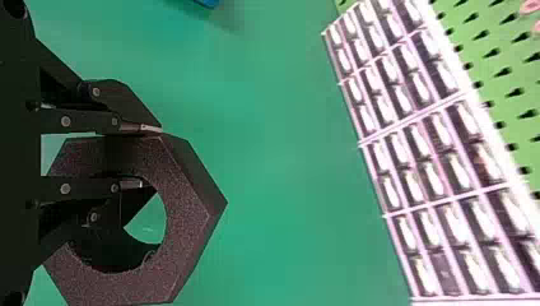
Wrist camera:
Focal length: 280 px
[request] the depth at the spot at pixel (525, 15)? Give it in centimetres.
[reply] The spot at pixel (525, 15) sits about 54.2 cm away.
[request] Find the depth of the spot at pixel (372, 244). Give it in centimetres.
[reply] About 50.7 cm.
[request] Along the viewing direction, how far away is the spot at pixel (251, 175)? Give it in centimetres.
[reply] Estimated at 37.8 cm.
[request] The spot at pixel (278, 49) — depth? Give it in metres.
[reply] Looks like 0.556 m.
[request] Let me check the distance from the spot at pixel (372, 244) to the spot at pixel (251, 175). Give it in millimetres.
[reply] They're about 285 mm apart.
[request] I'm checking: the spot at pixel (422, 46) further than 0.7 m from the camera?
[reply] No
